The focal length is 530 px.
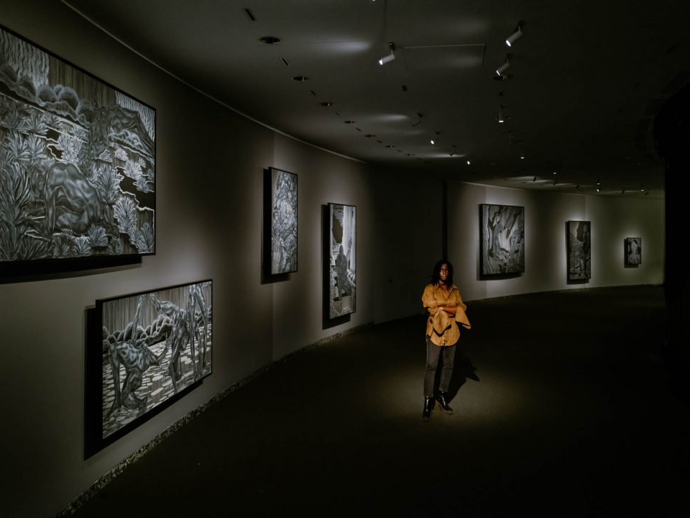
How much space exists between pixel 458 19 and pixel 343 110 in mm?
3289

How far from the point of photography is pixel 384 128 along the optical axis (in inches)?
350

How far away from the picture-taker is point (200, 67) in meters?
5.67

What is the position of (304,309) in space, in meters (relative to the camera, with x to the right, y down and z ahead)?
(-0.77, 0.97, 10.11)

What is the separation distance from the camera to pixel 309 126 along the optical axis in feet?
28.4

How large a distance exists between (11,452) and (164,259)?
2.51 metres

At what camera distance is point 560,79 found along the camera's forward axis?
6260 mm

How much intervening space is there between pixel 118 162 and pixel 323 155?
6602 mm

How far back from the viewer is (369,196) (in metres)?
13.3

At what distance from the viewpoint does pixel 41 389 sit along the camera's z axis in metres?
3.80

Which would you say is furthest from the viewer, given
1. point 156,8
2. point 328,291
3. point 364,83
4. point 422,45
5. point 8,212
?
point 328,291

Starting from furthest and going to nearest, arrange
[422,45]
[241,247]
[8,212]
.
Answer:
[241,247] > [422,45] > [8,212]

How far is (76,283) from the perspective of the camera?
4.17 metres

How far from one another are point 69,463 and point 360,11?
4231 millimetres

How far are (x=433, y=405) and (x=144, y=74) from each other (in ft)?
15.8

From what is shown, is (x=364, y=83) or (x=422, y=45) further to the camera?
(x=364, y=83)

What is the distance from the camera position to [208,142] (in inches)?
262

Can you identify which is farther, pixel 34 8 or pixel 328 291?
pixel 328 291

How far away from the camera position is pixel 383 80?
20.3ft

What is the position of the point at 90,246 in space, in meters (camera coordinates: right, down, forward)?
(-2.00, -0.10, 4.17)

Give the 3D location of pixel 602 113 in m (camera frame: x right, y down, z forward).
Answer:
(3.93, -2.22, 8.02)

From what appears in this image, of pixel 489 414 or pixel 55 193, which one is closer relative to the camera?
pixel 55 193

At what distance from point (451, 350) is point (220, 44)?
4258 millimetres
